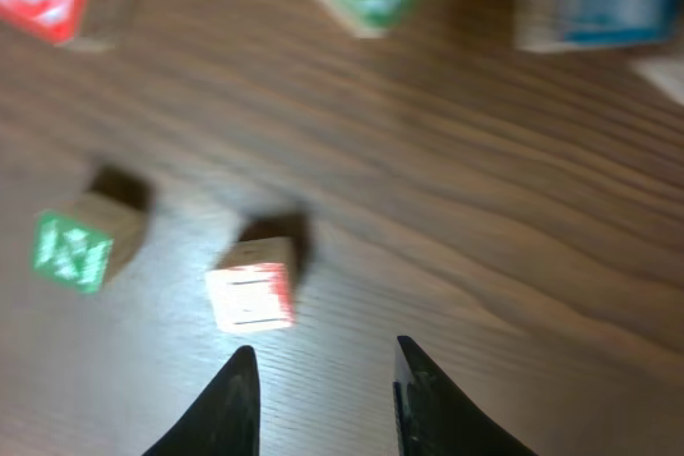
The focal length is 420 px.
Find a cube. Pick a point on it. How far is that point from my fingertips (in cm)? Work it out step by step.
Where the fingertips would meet: pixel (314, 376), depth ≈ 9.5 cm
Cube: pixel (91, 231), depth ≈ 16.7 cm
Ahead = object depth - fingertip depth = 16.7 - 9.5 = 7.2 cm
Right of the fingertips ≈ -9.0 cm
Down from the fingertips ≈ -3.2 cm
Straight-line distance = √(ahead² + right² + down²) = √(7.2² + (-9.0)² + (-3.2)²) = 12.0 cm
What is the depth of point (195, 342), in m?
0.215
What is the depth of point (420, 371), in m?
0.075
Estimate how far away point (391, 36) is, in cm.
16.3
